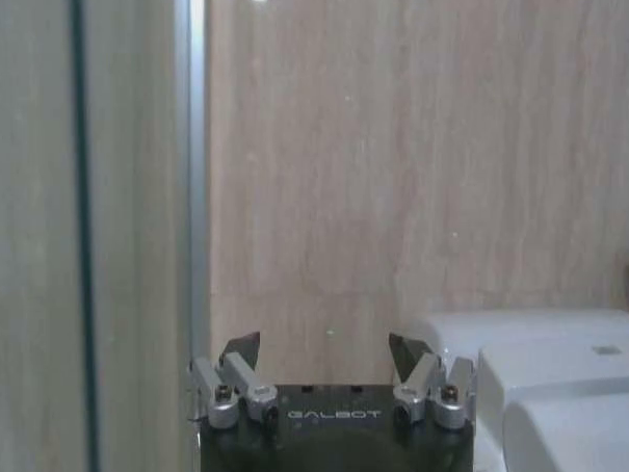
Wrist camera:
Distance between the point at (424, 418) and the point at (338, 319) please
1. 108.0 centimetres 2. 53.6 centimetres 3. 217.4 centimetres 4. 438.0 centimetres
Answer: 2.
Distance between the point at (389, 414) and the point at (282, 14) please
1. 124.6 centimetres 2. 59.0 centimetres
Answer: 2.
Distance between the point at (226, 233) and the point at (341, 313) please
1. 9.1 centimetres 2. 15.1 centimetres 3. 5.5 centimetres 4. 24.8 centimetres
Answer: 4.
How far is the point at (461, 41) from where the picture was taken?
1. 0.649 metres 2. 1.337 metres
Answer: 1.
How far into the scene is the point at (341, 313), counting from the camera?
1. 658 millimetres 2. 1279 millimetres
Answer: 1.
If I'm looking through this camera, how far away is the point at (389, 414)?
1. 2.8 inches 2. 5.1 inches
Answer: 2.
